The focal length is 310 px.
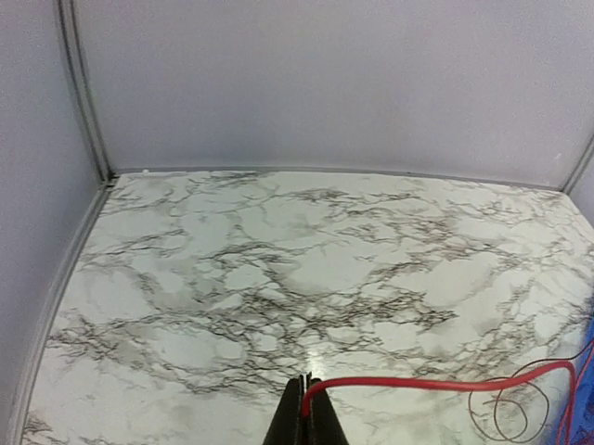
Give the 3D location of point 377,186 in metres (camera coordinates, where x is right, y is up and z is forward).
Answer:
(0.139, 0.079, 0.572)

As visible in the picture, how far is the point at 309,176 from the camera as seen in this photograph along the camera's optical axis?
575 mm

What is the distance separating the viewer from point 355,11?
41.0 cm

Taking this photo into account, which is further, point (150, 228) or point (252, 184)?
point (252, 184)

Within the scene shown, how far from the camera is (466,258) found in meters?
0.46

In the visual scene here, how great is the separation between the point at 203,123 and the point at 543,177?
2.782 ft

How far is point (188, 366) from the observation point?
31.0 cm

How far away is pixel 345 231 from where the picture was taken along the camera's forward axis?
1.579ft

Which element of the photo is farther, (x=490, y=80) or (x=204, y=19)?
(x=490, y=80)

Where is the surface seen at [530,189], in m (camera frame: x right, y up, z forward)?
(0.575, 0.100, 0.645)

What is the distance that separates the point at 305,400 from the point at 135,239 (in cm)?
43.8

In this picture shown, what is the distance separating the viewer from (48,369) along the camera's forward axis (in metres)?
0.27

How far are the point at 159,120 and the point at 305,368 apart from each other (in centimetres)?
48.5

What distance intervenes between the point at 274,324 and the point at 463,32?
1.849ft

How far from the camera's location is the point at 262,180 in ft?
1.82

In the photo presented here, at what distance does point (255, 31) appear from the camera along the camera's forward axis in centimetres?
42.5

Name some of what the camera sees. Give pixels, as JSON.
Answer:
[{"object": "red cable", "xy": [418, 382]}]

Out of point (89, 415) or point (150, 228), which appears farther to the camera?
point (150, 228)
